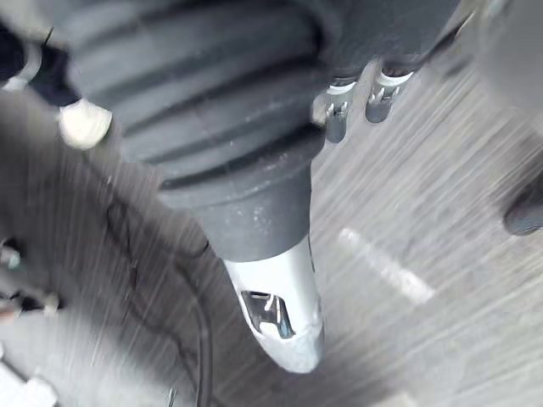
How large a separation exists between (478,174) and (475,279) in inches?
9.88

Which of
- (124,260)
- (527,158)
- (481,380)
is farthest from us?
(124,260)

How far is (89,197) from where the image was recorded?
983 millimetres

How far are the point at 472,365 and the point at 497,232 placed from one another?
387 mm

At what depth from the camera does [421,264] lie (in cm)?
63.6

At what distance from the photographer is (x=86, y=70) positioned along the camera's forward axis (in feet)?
0.261

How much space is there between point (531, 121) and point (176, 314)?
1.166 m

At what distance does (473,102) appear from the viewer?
0.495m

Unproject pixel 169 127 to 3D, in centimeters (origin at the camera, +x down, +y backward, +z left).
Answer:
(-2.5, -7.3, 2.7)

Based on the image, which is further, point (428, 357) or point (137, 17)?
point (428, 357)

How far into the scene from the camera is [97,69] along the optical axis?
3.04 inches

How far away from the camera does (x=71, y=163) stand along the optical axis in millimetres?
952

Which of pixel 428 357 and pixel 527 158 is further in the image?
pixel 428 357

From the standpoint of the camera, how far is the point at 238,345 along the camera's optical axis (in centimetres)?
96.9

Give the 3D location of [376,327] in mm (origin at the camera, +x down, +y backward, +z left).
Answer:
(327, -749, -321)

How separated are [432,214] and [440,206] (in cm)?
2.5

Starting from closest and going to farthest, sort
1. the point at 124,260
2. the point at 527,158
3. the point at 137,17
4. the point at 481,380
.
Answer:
the point at 137,17 → the point at 527,158 → the point at 481,380 → the point at 124,260

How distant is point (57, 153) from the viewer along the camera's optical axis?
3.167ft

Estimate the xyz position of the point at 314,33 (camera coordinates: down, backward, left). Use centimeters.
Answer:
(-6.2, -8.8, -1.7)

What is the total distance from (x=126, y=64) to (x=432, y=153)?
622mm

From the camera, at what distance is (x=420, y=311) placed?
682mm

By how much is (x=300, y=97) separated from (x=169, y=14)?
43mm

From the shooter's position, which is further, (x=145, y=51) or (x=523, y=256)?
(x=523, y=256)
